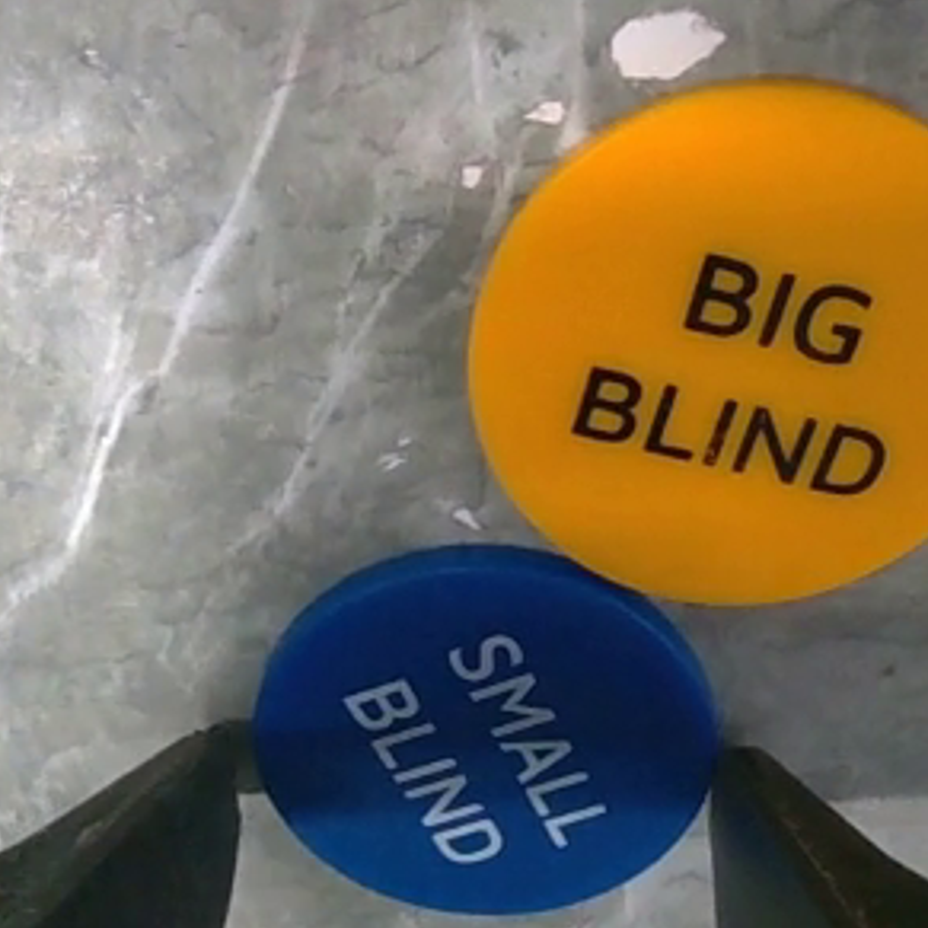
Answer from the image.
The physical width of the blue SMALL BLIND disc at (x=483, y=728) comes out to 0.048m.
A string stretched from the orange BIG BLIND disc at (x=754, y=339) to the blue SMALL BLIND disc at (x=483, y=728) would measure 0.049m.
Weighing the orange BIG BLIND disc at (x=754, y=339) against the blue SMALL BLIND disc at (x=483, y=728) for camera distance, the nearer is the orange BIG BLIND disc.
